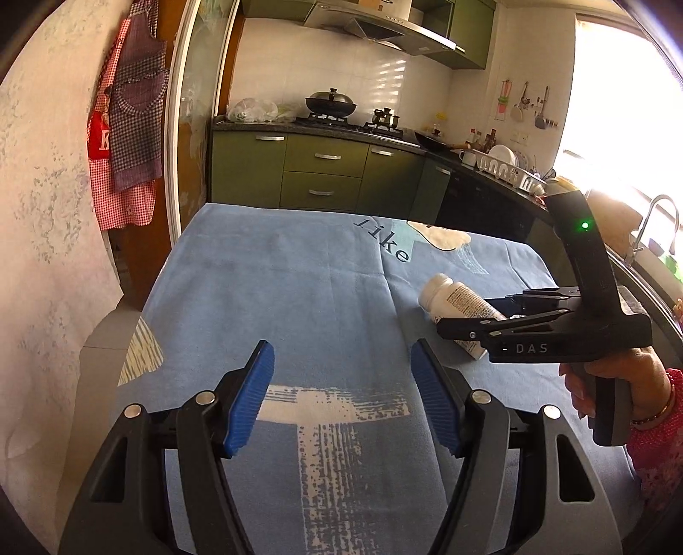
1. I'd like the distance from the camera to point 518,236. (in cm)
90.6 centimetres
2. hey which is further back, point 412,269 or point 431,194
point 431,194
3. depth from camera for point 474,335
(in cm)
17.1 centimetres
4. Distance from camera to point 415,185 minus distance to point 258,214: what is it in cm?
122.8 centimetres
5. Quick one: depth of point 412,64 in cm?
145.8 centimetres
